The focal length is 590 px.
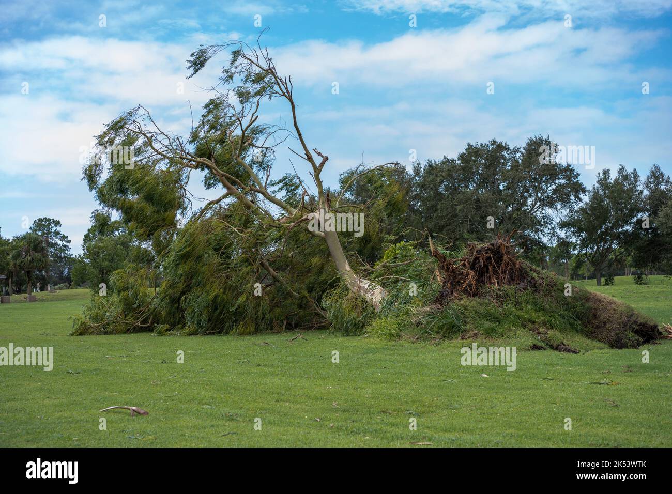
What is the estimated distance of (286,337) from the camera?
1688 centimetres

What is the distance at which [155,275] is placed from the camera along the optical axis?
63.2ft

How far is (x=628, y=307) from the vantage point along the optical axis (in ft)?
48.3

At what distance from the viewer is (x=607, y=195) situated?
152 ft

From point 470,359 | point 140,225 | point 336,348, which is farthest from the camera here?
point 140,225

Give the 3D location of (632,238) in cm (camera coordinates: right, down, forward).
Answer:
(2289, -66, 4525)

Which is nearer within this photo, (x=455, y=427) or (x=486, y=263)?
(x=455, y=427)

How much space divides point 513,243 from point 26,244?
62.5m

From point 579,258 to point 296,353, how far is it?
136ft

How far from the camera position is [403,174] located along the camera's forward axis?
25844 mm

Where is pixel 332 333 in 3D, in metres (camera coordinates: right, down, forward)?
(-0.10, 2.57, 17.41)

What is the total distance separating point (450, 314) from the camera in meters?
14.3

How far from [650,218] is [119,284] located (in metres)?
40.9

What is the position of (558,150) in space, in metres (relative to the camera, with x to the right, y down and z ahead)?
(16.22, -7.04, 42.81)

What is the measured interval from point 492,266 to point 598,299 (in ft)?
8.94

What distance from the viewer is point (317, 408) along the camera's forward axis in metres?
7.45

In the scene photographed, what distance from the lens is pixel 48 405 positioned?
7555 millimetres

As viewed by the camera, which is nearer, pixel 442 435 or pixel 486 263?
pixel 442 435

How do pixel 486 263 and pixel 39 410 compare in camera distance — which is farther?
pixel 486 263

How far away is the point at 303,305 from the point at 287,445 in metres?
13.5

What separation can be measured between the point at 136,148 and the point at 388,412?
15455mm

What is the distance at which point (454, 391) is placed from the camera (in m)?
8.48
